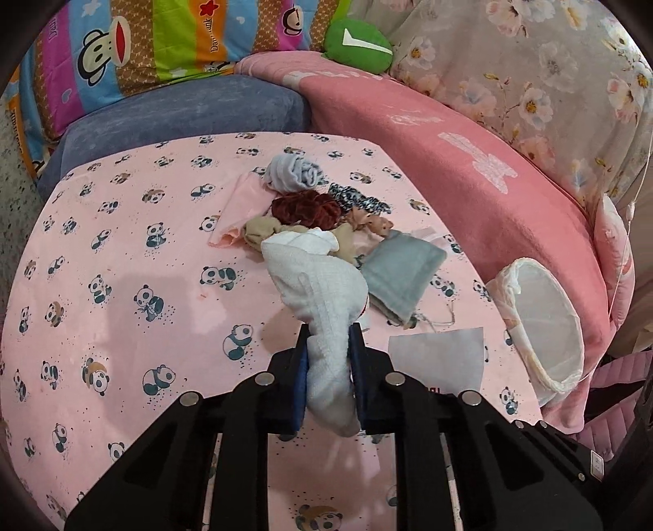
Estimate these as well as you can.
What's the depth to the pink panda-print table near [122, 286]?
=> approx. 18.1 cm
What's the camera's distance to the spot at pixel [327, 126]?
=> approx. 62.7 cm
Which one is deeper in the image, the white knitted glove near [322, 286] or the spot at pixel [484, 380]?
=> the spot at pixel [484, 380]
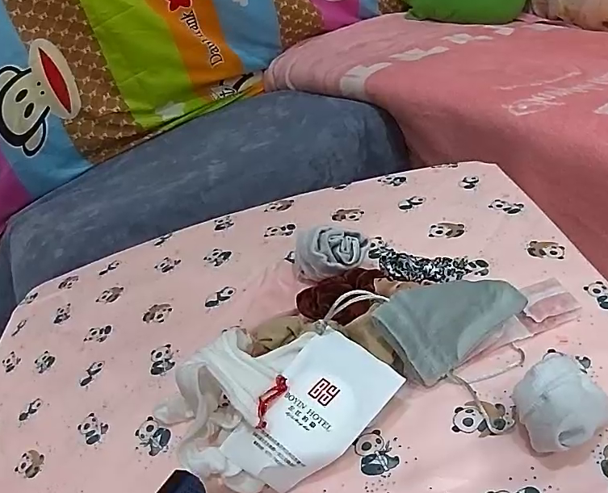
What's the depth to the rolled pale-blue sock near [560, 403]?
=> approx. 23.8 cm
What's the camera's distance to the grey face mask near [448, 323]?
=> approx. 32.2 cm
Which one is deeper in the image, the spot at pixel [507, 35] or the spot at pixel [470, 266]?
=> the spot at pixel [507, 35]
